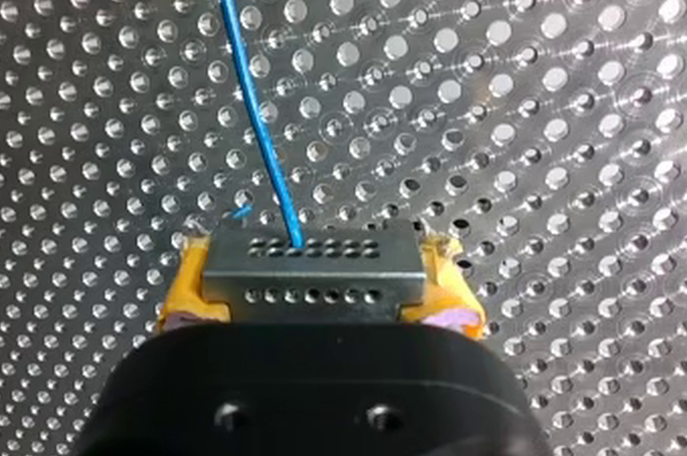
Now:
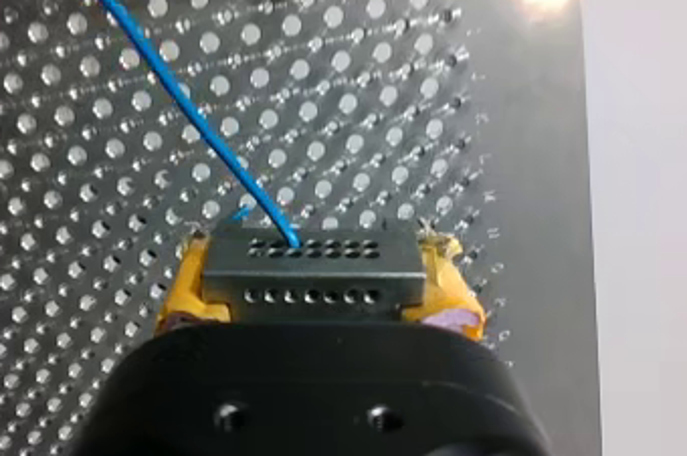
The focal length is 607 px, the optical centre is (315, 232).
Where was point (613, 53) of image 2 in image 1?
out of view
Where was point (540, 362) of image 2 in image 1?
out of view
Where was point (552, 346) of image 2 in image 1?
out of view
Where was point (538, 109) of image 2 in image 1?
out of view
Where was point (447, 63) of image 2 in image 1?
out of view
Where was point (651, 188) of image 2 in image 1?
out of view
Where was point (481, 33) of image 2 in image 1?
out of view
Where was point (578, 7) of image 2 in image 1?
out of view
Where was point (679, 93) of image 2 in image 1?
out of view
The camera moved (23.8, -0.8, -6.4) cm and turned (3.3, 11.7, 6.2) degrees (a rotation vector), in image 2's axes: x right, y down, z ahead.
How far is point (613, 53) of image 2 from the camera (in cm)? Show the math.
Match in image 1: out of view, so can't triangulate
Estimated depth ≈ 33.2 cm
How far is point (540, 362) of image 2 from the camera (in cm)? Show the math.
Match in image 1: out of view, so can't triangulate
Estimated depth ≈ 37.0 cm
